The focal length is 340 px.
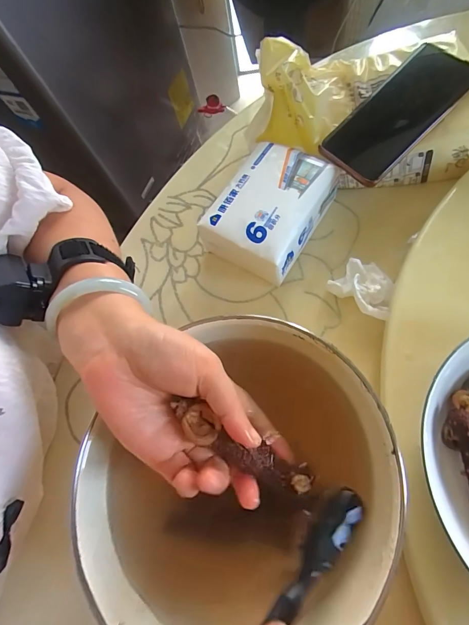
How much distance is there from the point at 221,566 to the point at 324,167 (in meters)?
0.340

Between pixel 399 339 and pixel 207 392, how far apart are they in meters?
0.165

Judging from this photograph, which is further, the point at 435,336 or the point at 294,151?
the point at 294,151

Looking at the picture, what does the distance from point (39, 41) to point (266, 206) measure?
131.6 centimetres

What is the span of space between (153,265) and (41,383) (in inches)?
6.05

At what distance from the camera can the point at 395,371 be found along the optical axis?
0.268 m

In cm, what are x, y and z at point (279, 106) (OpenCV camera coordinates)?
(5.0, -22.3, 33.3)

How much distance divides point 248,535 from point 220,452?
7.7cm

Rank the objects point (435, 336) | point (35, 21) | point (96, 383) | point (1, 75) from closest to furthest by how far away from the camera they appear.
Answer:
point (96, 383) < point (435, 336) < point (1, 75) < point (35, 21)

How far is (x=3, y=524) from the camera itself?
254mm

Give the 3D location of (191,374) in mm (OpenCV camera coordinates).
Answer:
(-24, 35, 216)

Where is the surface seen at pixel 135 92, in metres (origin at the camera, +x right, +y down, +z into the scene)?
(-0.325, -0.749, 1.094)

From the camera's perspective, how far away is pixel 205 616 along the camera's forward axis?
23.7cm

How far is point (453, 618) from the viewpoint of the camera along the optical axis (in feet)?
0.712

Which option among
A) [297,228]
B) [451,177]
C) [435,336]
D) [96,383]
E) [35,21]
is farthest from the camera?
[35,21]

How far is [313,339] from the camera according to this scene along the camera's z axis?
24.2cm

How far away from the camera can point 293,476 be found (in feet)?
0.781

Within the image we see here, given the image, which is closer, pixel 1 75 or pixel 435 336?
pixel 435 336

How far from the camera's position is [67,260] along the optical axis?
0.882 ft

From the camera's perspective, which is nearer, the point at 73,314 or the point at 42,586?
the point at 73,314

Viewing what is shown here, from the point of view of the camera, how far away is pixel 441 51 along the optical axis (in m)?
0.298

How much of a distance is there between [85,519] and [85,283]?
5.87 inches

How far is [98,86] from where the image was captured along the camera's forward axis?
3.764ft
